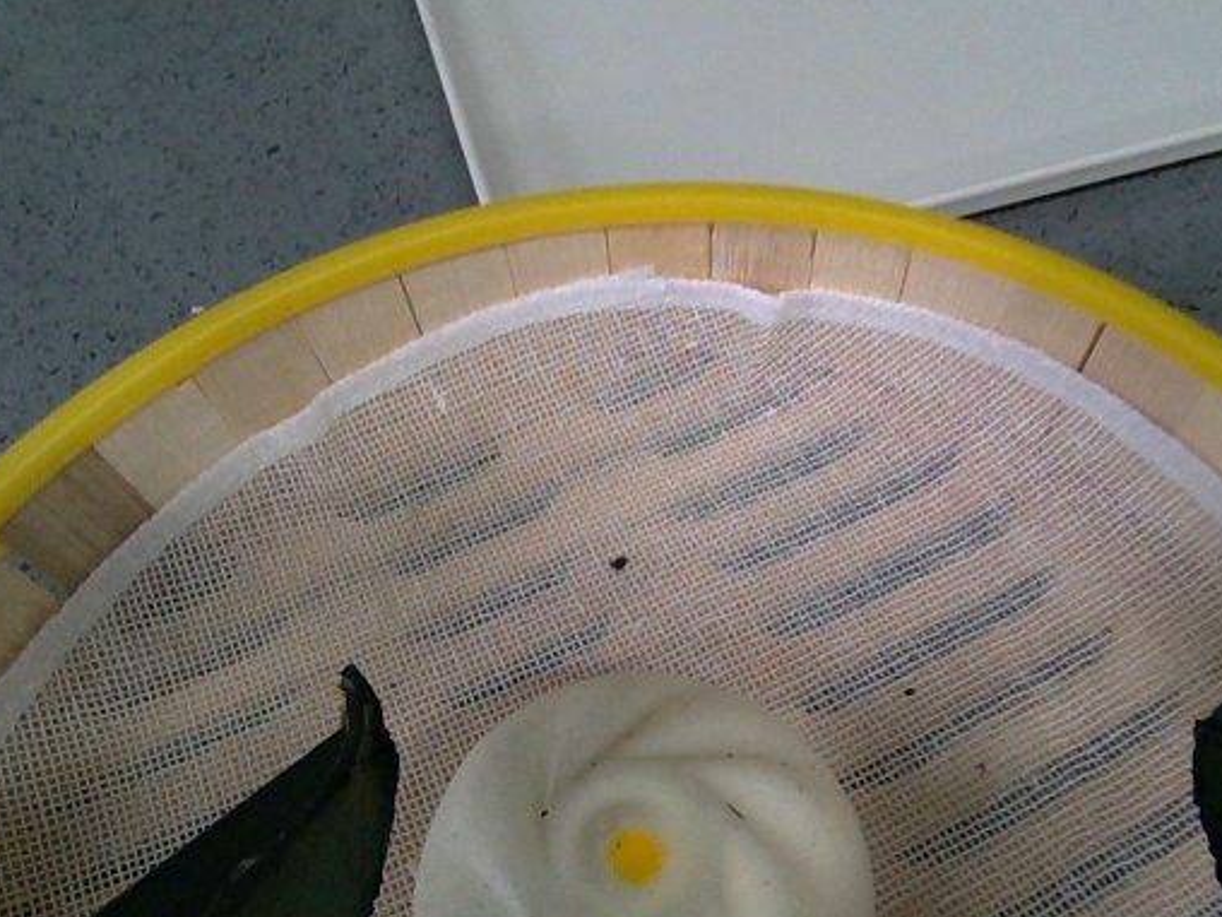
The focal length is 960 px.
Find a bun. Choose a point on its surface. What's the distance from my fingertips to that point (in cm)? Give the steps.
Where the fingertips would meet: at (783, 749), depth ≈ 10.2 cm
Bun: at (641, 906), depth ≈ 10.3 cm
Forward = object depth - fingertip depth = 10.3 - 10.2 = 0.1 cm
Right of the fingertips ≈ -1.5 cm
Down from the fingertips ≈ 1.7 cm
Straight-line distance = sqrt(forward^2 + right^2 + down^2) = sqrt(0.1^2 + (-1.5)^2 + 1.7^2) = 2.3 cm
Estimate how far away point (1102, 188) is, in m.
0.250
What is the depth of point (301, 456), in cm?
16.2
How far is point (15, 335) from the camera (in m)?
0.230
